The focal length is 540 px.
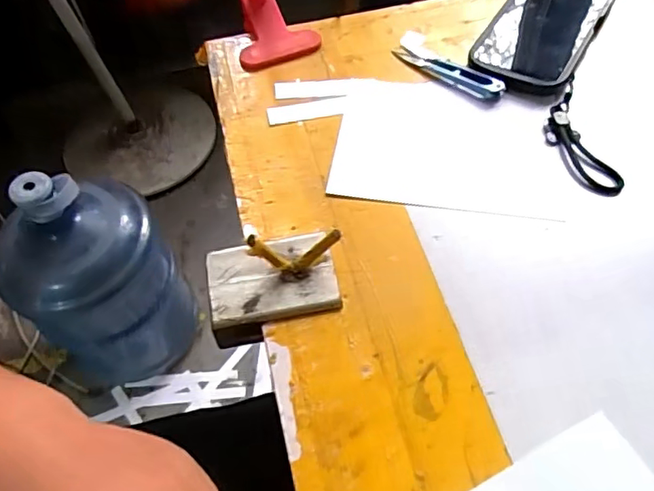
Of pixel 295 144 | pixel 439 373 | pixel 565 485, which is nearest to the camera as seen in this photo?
pixel 565 485

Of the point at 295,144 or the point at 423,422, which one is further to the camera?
the point at 295,144

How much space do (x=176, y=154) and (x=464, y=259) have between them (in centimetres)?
107.7

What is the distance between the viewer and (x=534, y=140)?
404 millimetres

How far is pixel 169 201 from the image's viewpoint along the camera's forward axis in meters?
1.284

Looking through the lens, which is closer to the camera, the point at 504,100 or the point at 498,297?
the point at 498,297

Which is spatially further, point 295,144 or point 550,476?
point 295,144

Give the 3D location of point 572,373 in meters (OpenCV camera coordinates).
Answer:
(0.138, 0.072, 0.309)

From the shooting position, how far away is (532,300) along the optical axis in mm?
338

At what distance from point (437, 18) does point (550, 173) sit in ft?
0.633

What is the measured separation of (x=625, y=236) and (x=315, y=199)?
0.682ft

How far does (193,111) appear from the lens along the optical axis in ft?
4.662

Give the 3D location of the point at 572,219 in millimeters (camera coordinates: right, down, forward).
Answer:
(167, -18, 369)

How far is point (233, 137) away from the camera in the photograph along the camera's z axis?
0.419m

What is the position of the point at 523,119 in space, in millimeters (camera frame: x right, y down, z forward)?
(151, -97, 415)

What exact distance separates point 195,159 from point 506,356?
1115mm

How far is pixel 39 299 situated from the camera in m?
0.797

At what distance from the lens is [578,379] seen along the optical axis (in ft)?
1.007

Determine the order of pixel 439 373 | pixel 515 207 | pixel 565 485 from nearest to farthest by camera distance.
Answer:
pixel 565 485 < pixel 439 373 < pixel 515 207

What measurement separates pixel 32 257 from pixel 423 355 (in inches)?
27.23

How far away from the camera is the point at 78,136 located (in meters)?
1.298

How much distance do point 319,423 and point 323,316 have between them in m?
0.065

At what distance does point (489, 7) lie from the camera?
496mm
